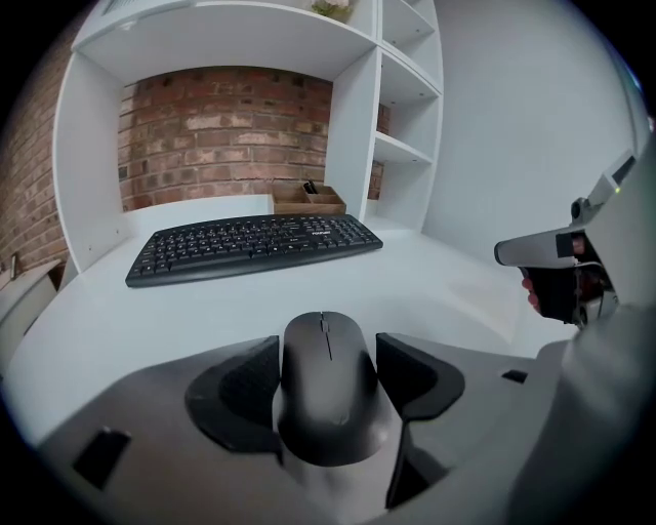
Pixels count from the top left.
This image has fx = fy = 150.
From this vantage point, how far off is the dark grey computer mouse at (x=326, y=380)? Answer in a sentence.
Answer:
The depth is 6.6 cm.
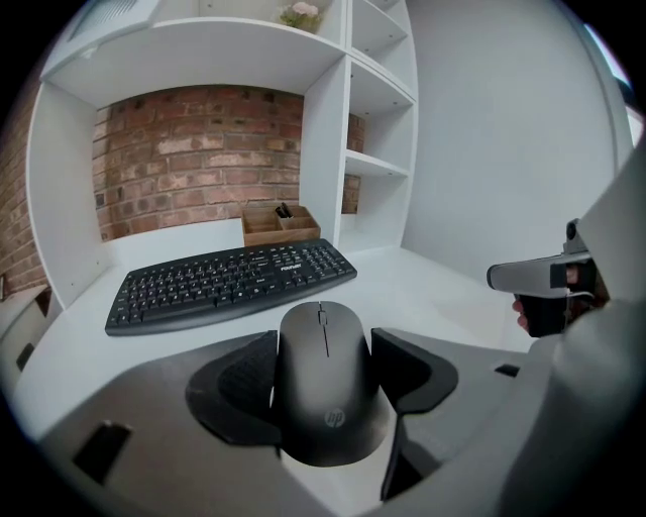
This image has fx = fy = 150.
From this vantage point, how far off is the spot at pixel (x=421, y=287)? Answer in a sentence.
Answer:
The depth is 29.4 cm.
